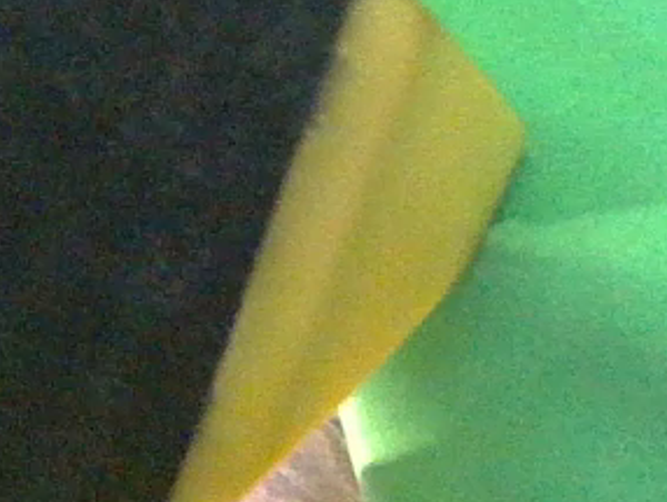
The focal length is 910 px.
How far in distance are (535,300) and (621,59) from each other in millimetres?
22

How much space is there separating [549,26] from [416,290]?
1.07 inches

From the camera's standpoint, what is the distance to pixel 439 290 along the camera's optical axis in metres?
0.078

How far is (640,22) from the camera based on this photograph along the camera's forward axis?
7.7cm

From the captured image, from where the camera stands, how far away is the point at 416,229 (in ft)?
0.202

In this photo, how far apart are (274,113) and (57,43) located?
12 millimetres

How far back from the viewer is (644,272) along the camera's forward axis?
8.0 cm

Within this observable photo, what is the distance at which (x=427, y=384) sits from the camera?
91mm

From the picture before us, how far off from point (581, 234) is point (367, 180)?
0.037 metres

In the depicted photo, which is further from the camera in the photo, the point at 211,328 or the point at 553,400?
the point at 553,400

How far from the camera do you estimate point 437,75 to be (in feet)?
0.168

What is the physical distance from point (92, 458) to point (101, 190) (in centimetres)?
1.7

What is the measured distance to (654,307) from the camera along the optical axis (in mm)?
81

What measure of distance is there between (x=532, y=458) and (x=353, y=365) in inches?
1.21

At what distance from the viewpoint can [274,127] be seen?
46mm

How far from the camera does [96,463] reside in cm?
5.2

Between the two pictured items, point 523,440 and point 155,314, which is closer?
point 155,314

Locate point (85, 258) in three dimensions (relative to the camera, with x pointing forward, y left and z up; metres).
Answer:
(0.046, 0.013, 0.000)

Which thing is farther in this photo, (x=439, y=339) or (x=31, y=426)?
(x=439, y=339)

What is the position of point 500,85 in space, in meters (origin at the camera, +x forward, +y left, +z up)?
(0.083, -0.014, 0.015)

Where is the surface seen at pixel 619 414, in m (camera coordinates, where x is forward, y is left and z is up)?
(0.084, -0.024, -0.014)
